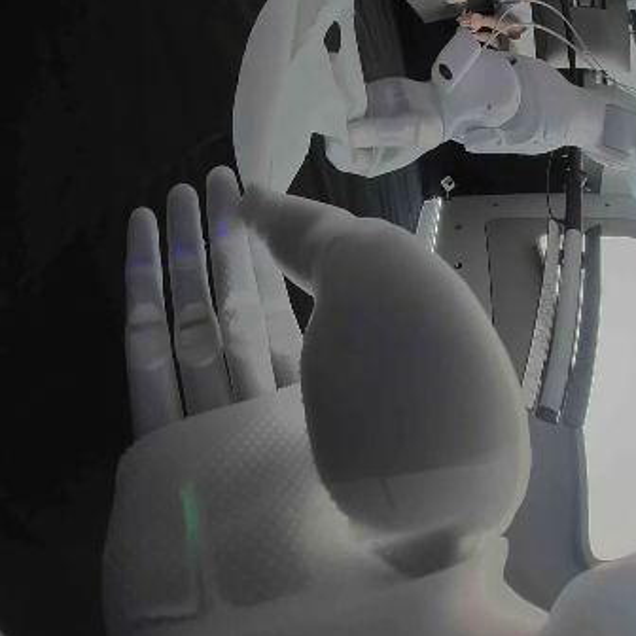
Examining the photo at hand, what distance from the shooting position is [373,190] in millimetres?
1392

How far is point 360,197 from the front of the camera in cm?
124.5

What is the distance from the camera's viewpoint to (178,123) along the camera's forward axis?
446mm

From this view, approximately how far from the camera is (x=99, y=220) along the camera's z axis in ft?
1.148

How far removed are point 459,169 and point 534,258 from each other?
50.51 inches

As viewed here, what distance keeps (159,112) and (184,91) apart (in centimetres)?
8.0

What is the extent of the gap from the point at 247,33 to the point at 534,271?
88.08 inches

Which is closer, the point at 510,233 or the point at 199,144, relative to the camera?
the point at 199,144

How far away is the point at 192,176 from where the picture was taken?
0.503m

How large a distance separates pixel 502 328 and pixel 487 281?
16.28 inches

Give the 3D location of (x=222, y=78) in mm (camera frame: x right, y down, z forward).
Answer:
(-257, -486, 510)

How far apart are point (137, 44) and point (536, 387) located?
0.952 meters

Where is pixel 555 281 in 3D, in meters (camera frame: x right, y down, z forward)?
(0.507, -0.041, 0.401)

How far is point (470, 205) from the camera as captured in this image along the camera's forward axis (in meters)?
2.398

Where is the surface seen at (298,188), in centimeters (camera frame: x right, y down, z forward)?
(-7.0, -35.7, 83.0)

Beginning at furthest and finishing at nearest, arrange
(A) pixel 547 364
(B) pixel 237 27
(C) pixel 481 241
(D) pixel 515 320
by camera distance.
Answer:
(C) pixel 481 241 → (D) pixel 515 320 → (B) pixel 237 27 → (A) pixel 547 364

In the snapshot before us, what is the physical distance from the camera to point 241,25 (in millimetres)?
511

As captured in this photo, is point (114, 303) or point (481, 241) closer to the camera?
point (114, 303)

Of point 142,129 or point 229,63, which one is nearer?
point 142,129

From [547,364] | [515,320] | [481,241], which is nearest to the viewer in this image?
[547,364]

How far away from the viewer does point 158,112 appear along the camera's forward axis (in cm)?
39.8

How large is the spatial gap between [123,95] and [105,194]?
16.2 centimetres

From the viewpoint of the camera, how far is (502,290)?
160.9cm
